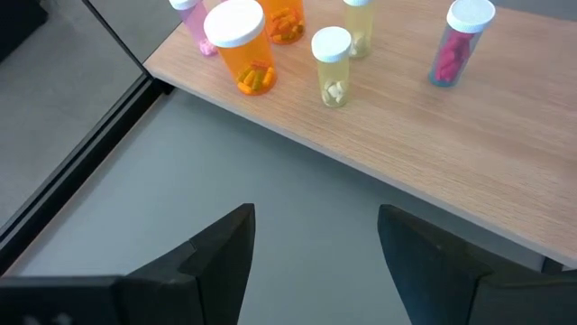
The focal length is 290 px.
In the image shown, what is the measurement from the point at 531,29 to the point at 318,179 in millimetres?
218

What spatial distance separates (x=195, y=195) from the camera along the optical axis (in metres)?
0.280

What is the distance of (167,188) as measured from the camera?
289 millimetres

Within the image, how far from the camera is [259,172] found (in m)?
0.279

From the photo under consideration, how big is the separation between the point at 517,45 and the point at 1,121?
7.790 feet

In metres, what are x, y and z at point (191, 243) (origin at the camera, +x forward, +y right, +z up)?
(0.074, -0.025, -0.020)

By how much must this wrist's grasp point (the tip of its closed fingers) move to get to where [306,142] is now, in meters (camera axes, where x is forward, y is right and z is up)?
(0.128, 0.002, 0.037)

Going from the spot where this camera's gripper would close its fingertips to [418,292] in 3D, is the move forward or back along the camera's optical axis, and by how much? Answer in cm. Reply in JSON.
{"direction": "back", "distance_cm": 3.1}

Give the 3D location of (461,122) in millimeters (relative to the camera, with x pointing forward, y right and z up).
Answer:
(217, 127, 32)

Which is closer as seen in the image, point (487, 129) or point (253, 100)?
point (487, 129)

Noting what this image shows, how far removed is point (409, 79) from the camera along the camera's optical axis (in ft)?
0.789

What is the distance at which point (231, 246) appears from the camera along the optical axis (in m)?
0.076

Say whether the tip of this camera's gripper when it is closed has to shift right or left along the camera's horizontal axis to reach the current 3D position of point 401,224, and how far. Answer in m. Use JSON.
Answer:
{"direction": "right", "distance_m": 0.023}

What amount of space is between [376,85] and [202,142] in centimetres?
18.1

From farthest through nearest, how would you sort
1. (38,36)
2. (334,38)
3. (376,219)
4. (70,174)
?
1. (38,36)
2. (70,174)
3. (376,219)
4. (334,38)

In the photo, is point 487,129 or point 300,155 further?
point 300,155

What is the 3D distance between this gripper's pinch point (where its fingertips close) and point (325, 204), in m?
0.148

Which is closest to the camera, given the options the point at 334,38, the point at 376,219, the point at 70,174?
the point at 334,38

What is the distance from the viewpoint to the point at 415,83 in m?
0.238

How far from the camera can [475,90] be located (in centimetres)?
22.6

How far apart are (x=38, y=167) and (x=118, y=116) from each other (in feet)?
5.330

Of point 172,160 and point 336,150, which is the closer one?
point 336,150

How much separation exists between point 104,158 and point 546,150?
40.1 cm

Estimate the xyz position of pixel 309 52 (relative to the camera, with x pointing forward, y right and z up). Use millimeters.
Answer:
(272, 17, 105)

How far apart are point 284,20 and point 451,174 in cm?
18.8

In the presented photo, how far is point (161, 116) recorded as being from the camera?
1.087 ft

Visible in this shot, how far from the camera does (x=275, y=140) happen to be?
0.292 meters
